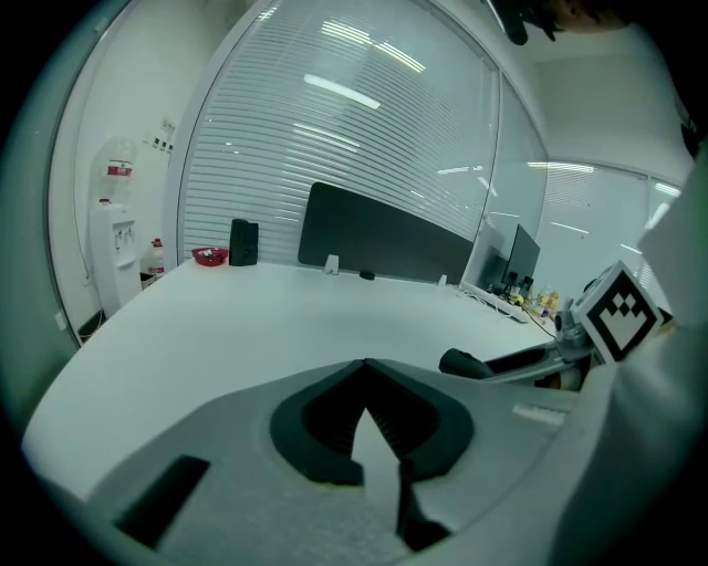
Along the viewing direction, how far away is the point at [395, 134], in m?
0.445
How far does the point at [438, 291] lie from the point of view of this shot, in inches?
24.9
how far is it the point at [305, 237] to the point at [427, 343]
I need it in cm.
39.9
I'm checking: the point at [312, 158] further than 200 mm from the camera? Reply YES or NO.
YES.
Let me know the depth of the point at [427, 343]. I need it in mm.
285
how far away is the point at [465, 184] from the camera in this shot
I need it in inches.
24.5
